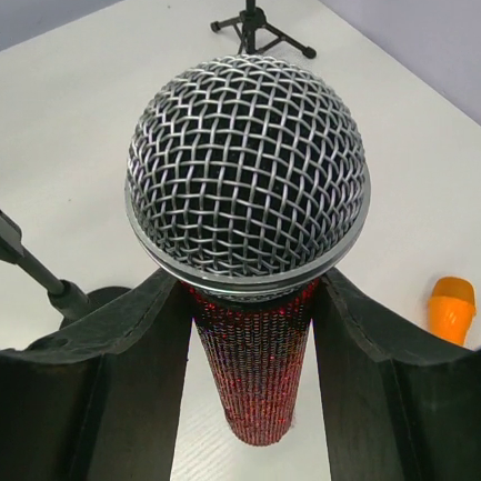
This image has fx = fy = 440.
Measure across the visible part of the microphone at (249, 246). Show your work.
Actual size ≈ 4.3 cm
Edges: (125, 201), (323, 273)
Size in pixels = √((323 - 125)² + (273 - 201)²) = 211 px
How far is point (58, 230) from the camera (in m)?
0.537
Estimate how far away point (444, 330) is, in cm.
44.9
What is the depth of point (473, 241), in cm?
53.9
